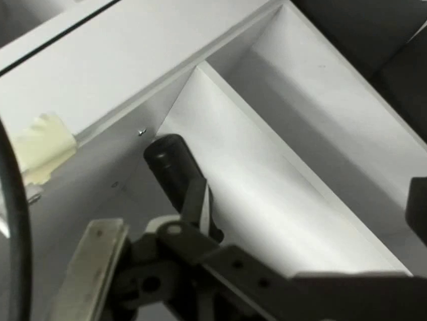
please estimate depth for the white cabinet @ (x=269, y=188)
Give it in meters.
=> 0.275 metres
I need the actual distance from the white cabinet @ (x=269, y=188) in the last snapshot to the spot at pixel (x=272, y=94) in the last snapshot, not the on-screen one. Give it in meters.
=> 0.122 metres
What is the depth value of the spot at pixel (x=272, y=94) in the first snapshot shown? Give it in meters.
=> 0.360 metres
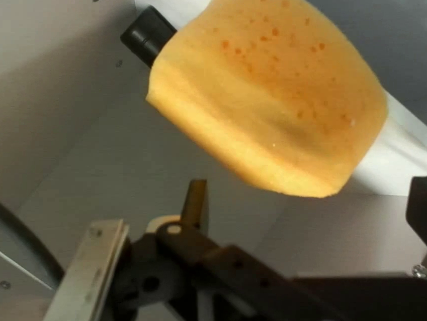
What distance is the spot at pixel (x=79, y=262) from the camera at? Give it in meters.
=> 0.102 metres
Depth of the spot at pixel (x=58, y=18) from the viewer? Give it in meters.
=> 0.220 metres
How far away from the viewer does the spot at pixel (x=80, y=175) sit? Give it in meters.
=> 0.408 metres
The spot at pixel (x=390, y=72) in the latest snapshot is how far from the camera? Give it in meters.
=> 0.295 metres
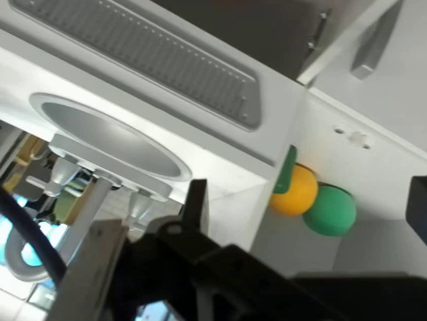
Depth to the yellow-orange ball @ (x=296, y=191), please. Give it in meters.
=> 0.440 metres
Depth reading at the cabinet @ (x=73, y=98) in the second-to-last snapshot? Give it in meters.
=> 0.321 metres
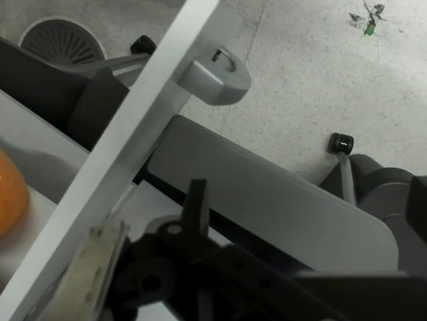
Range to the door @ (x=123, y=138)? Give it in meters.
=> 0.140 metres
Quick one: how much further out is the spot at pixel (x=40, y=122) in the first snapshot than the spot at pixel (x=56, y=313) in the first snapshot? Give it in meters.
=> 0.092 metres
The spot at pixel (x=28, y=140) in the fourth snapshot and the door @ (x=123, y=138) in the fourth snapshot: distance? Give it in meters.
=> 0.366 metres
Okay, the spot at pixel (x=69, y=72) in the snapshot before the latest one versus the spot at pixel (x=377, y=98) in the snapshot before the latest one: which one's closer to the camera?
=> the spot at pixel (x=69, y=72) in the snapshot before the latest one
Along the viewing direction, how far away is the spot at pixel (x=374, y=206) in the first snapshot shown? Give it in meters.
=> 0.353 metres
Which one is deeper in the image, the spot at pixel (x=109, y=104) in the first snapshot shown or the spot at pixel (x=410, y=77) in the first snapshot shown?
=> the spot at pixel (x=410, y=77) in the first snapshot shown
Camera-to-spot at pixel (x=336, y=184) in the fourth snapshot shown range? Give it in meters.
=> 0.806 metres
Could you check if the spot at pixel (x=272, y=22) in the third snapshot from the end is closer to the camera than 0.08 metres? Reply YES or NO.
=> NO
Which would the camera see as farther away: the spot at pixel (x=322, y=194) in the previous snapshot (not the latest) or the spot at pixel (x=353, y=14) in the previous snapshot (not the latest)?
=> the spot at pixel (x=322, y=194) in the previous snapshot (not the latest)
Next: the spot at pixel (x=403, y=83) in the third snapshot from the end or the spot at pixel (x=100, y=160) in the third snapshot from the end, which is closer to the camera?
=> the spot at pixel (x=403, y=83) in the third snapshot from the end
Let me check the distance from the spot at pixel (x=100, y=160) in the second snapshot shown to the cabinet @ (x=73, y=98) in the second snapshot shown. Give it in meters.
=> 0.104 metres
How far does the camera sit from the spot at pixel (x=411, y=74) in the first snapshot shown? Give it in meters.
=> 0.334 metres
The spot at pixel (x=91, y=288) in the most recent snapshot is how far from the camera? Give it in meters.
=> 0.092 metres
